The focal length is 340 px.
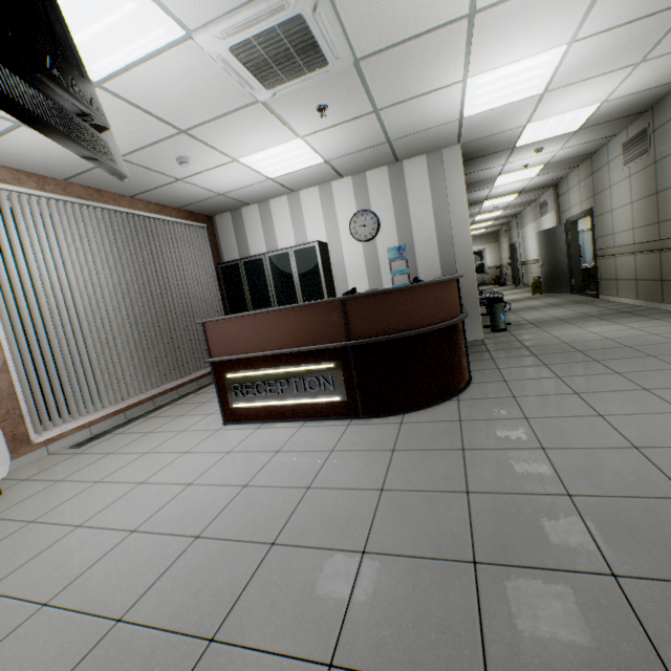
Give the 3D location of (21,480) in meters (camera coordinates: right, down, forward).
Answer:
(-3.02, 1.40, 3.23)

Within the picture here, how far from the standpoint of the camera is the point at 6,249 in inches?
143

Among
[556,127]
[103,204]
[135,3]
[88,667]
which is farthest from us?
[556,127]

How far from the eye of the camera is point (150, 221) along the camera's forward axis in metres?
5.52

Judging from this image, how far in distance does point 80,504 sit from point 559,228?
1206 cm

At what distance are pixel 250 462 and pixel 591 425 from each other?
2605mm

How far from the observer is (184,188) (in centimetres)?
535

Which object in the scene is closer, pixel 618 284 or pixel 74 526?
pixel 74 526

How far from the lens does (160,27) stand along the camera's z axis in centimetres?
237

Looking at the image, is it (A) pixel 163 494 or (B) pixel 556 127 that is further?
(B) pixel 556 127

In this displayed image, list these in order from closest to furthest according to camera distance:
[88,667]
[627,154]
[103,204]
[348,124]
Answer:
[88,667] < [348,124] < [103,204] < [627,154]

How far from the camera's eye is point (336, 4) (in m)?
2.44

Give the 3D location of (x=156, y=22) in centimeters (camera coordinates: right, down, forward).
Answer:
(-124, -217, 232)

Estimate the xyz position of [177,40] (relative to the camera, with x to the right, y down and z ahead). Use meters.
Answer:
(-1.18, -2.22, 2.52)

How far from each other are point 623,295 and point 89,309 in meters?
9.69

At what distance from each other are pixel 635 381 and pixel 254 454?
3.48 m

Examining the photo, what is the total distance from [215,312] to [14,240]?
3.29 m

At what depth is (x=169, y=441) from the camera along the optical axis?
11.7 feet

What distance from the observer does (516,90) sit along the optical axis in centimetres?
412

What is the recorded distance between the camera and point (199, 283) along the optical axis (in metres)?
6.39

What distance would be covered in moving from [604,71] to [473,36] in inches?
90.1

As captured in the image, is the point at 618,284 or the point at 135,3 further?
the point at 618,284

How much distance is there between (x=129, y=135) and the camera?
363cm
